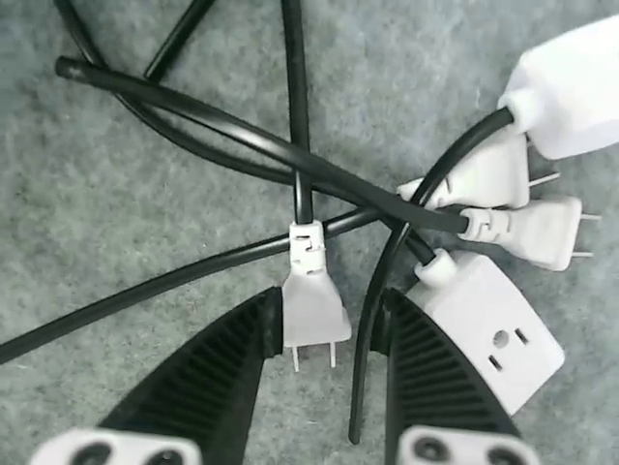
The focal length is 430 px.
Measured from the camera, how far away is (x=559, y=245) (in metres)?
0.140

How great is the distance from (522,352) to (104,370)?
0.446 feet

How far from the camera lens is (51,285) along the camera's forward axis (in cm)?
13.5

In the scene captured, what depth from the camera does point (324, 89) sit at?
0.428 feet

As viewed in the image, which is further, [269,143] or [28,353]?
[28,353]

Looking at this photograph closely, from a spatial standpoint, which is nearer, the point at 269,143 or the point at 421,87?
the point at 269,143

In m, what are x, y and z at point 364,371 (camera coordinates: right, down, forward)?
(0.016, 0.048, 0.152)

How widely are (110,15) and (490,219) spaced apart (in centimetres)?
12.2

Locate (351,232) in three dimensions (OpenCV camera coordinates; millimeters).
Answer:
(11, 0, 143)

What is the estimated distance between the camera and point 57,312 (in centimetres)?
13.7

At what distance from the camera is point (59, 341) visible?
5.49 inches

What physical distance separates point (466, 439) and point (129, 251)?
107mm

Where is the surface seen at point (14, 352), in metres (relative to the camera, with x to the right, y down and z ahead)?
(-0.093, 0.036, 0.133)

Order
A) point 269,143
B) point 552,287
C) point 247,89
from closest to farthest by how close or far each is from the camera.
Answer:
point 269,143 < point 247,89 < point 552,287

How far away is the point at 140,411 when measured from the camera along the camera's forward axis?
0.268 feet

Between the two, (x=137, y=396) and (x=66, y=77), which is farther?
(x=66, y=77)

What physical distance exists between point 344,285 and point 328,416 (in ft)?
0.168

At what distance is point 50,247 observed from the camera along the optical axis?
13.2cm

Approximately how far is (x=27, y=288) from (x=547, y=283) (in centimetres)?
17.3

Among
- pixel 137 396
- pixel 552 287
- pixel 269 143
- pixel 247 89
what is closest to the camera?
pixel 137 396

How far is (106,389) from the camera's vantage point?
0.478 ft

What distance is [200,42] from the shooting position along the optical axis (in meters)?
0.123

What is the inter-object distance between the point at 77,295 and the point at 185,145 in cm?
5.8
